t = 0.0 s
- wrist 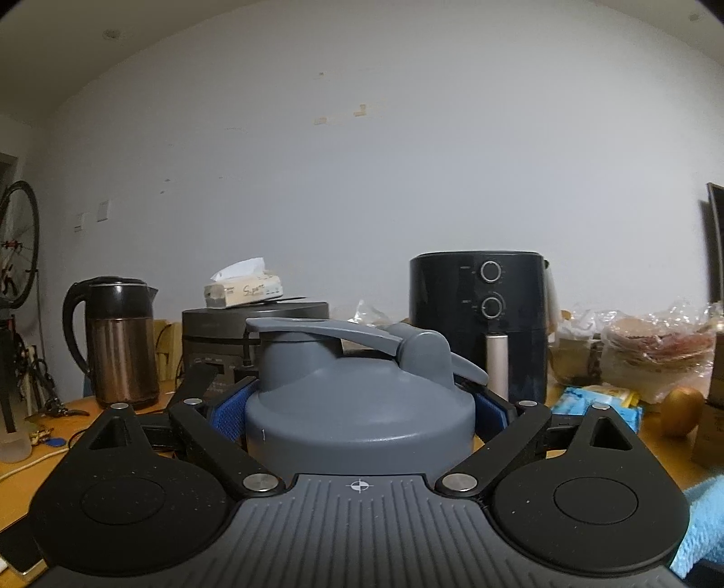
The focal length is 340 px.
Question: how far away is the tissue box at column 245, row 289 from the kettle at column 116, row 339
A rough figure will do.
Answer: about 31 cm

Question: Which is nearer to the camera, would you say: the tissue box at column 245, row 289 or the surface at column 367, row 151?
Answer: the tissue box at column 245, row 289

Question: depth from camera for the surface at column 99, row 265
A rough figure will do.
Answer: about 120 cm

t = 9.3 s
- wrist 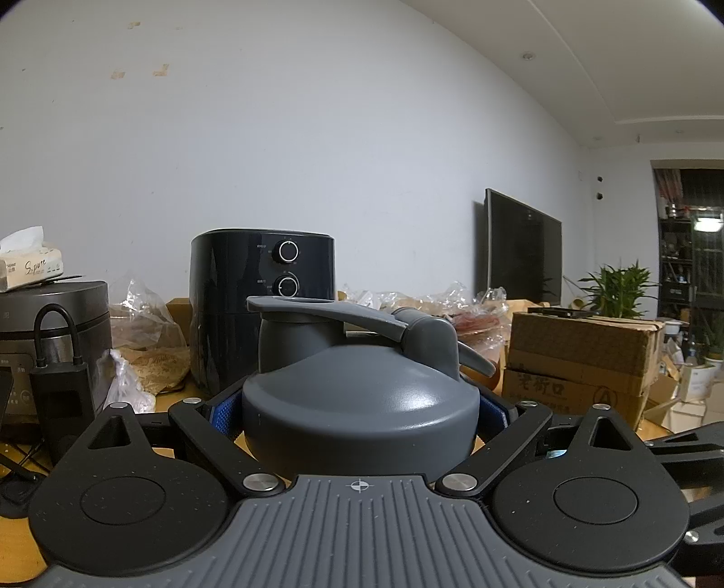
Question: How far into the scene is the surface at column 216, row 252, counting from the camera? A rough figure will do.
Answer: about 50 cm

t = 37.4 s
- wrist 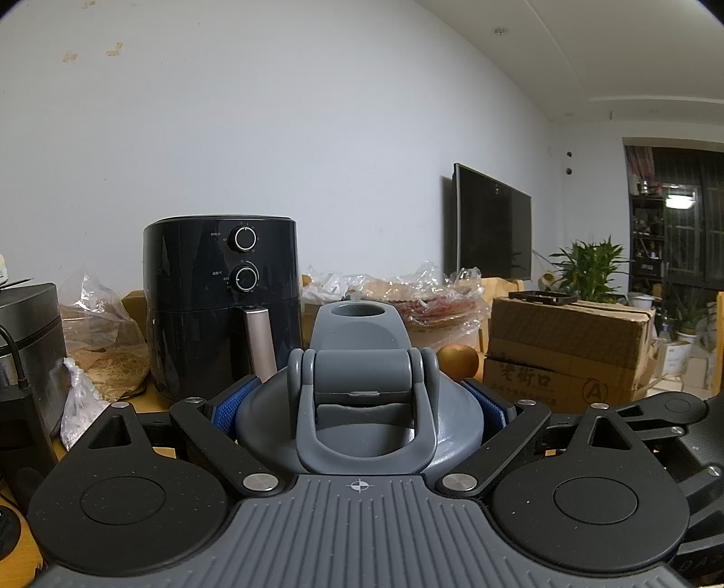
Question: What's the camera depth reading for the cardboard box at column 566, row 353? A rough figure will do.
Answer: about 39 cm

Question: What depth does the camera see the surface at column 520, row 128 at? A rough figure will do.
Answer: about 205 cm

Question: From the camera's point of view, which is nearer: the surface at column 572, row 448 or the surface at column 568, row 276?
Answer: the surface at column 572, row 448

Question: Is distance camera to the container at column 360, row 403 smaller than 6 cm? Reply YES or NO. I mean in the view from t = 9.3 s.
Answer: NO

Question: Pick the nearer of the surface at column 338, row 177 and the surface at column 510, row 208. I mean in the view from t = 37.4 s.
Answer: the surface at column 338, row 177

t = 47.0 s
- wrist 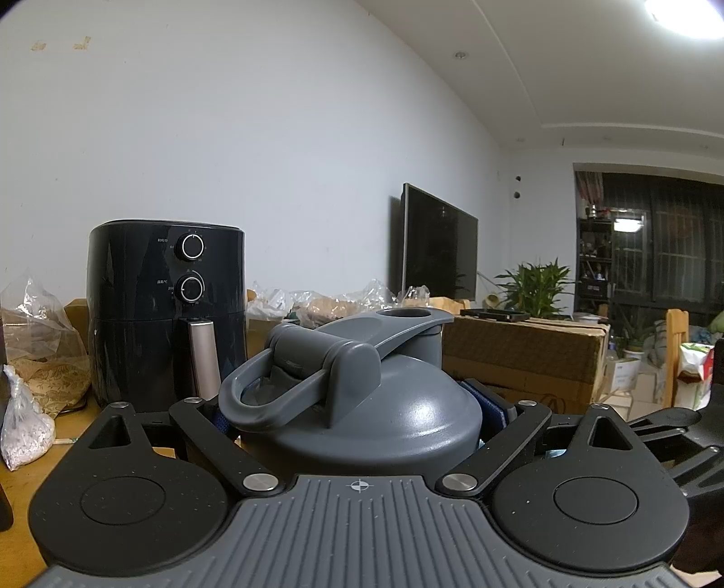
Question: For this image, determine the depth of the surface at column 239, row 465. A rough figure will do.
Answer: about 7 cm

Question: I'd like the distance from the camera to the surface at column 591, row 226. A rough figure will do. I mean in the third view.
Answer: about 258 cm

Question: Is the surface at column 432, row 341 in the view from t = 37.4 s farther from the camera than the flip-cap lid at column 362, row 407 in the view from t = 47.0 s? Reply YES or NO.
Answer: YES

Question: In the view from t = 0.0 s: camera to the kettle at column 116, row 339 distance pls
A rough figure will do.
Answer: about 55 cm

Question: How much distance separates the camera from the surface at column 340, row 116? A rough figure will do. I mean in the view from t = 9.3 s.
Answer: about 107 cm

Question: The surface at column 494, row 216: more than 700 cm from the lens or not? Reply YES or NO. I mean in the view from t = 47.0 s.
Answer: NO

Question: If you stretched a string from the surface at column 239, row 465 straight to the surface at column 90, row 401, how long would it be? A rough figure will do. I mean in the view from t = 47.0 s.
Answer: about 58 cm

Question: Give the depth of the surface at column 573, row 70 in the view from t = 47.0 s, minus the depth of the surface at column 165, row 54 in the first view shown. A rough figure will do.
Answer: 34 cm

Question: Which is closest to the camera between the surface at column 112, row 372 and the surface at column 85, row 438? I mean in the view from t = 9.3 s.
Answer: the surface at column 85, row 438

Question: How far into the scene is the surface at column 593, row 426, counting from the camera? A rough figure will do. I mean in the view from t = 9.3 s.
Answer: about 7 cm

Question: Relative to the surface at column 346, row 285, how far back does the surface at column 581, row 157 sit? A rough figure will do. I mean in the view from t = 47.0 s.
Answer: about 120 cm

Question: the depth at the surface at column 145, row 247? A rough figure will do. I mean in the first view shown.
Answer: about 115 cm

